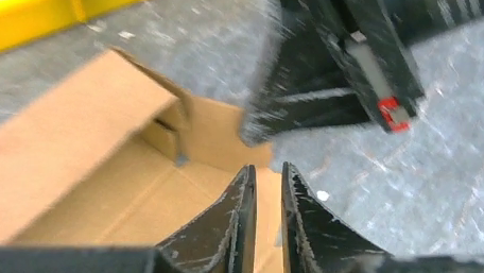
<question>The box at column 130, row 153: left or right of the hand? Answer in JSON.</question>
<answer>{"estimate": "left"}</answer>
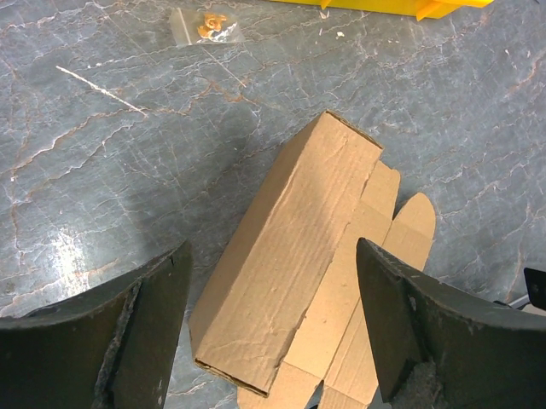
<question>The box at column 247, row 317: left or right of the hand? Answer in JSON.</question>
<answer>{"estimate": "left"}</answer>
